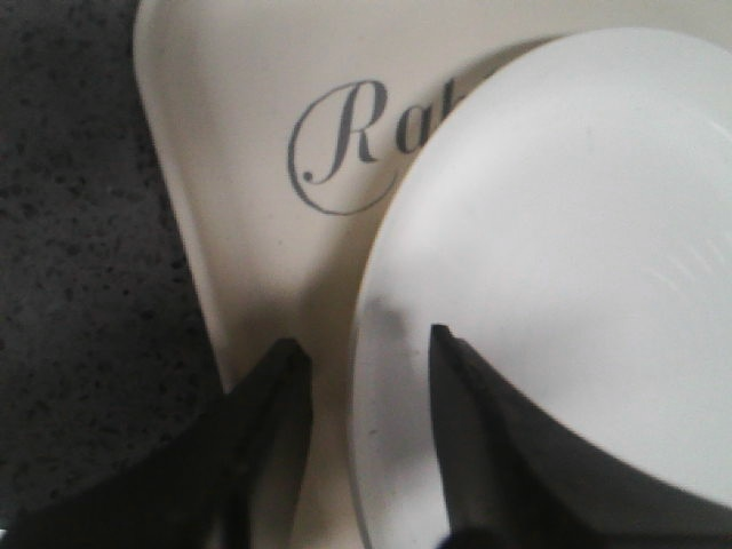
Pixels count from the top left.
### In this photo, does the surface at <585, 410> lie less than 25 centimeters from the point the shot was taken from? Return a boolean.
True

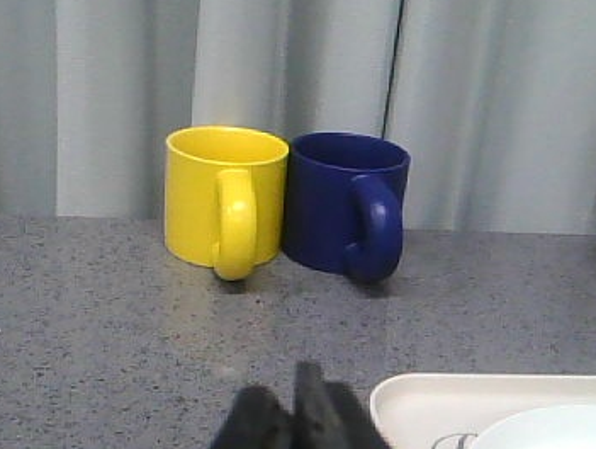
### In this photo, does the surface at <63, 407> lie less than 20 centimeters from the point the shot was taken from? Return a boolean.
False

